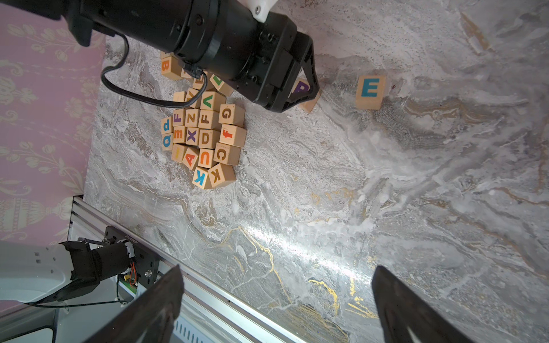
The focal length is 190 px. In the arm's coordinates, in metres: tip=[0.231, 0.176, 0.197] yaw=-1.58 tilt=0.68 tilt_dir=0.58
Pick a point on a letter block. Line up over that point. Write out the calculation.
Letter block: pixel (370, 88)
Where the gripper would land: (331, 219)
Error right in the picture ≈ 0.053 m
Error up in the picture ≈ 0.149 m
Picture right, in the arm's axes = (cos(yaw), sin(yaw)) = (cos(-1.58), sin(-1.58)) = (-0.009, -1.000)
Picture up, in the arm's axes = (-sin(yaw), cos(yaw)) = (1.000, -0.009)
Move = error right × picture right + error up × picture up = 0.053 × (-0.009, -1.000) + 0.149 × (1.000, -0.009) = (0.149, -0.054) m
New position = tip + move = (0.231, 0.176) + (0.149, -0.054) = (0.380, 0.122) m
Length of the move = √(0.149² + (-0.054)²) = 0.158 m
Lined up before the move (within 0.02 m)? 0.158 ≥ 0.02, so no
